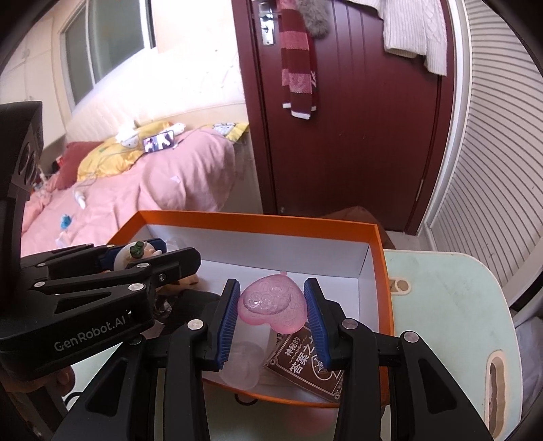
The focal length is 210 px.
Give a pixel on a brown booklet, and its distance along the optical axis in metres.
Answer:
(301, 366), 0.105 metres

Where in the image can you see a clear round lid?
(243,366)

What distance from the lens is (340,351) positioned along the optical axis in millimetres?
64

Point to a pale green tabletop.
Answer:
[451, 305]

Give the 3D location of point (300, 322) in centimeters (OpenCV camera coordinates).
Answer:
(1.5, 4.8, 10.2)

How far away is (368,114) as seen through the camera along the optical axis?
61.7cm

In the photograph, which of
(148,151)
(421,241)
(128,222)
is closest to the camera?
(128,222)

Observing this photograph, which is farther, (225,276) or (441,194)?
(441,194)

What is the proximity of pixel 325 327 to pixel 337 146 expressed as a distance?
0.802 meters

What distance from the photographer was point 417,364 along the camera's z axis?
47 mm

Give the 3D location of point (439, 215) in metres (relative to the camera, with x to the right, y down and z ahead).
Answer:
(0.722, -0.068, 0.684)

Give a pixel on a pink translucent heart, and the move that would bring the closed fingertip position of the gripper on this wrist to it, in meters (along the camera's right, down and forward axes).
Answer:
(273, 307), offset (0.000, 0.004, -0.024)

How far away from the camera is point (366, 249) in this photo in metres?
0.163

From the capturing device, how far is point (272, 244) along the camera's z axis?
0.611 feet

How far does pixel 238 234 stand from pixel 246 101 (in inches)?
28.46

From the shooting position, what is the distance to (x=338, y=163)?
794 mm

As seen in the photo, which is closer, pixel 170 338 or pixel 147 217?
pixel 170 338

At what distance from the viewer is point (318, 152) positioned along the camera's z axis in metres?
0.786

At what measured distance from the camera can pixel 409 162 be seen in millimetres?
676

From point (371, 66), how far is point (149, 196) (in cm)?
80.1

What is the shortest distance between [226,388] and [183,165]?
0.595m
